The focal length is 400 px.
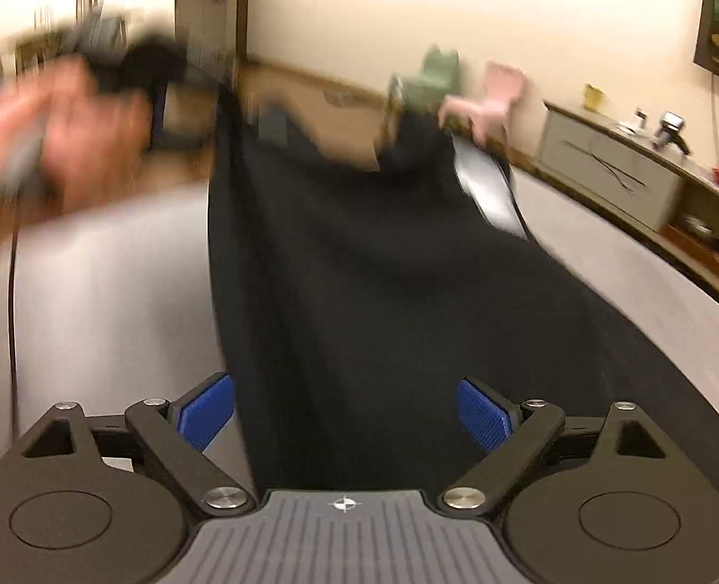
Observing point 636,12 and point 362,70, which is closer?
point 636,12

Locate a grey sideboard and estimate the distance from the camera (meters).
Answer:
[619, 176], 1.212 meters

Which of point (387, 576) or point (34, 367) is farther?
point (34, 367)

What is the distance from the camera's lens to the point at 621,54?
4.100ft

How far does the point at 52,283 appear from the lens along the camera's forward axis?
0.936ft

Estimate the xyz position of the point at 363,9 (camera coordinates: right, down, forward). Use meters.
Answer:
(0.044, -2.099, 2.473)

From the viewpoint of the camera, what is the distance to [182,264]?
0.323 metres

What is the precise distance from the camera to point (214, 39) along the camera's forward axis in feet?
12.502

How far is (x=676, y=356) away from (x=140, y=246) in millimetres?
505

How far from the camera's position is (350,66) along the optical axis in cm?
284.6

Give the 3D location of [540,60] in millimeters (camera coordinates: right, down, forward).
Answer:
(907, -1144, 1620)

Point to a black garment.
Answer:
[377, 290]

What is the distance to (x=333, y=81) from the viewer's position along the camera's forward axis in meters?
3.046

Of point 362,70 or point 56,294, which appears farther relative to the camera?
point 362,70

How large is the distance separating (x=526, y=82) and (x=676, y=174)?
1012mm

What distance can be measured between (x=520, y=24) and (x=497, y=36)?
0.171 m

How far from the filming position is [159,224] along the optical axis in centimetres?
37.5

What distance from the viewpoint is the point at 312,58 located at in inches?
127.03

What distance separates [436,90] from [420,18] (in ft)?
1.970

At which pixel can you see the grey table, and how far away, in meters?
(95, 290), 0.286 meters
